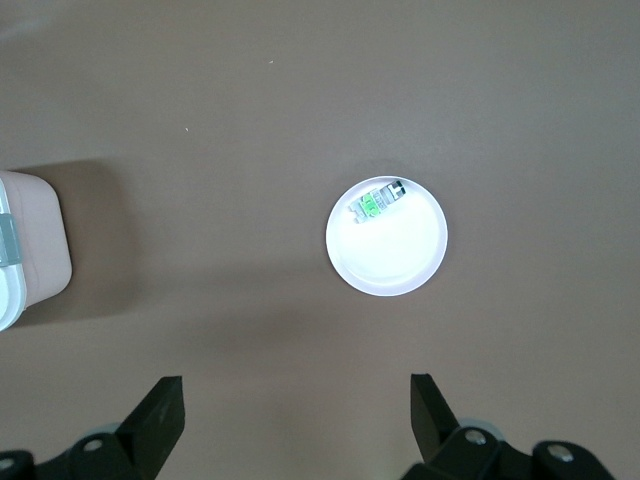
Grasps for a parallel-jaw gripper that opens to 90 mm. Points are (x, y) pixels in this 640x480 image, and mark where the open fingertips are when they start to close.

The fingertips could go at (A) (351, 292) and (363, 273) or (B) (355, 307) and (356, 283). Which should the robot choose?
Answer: A

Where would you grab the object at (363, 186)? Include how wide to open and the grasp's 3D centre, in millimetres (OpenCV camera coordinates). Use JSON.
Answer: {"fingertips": [[380, 220], [384, 171]], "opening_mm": 74, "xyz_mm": [92, -69, 594]}

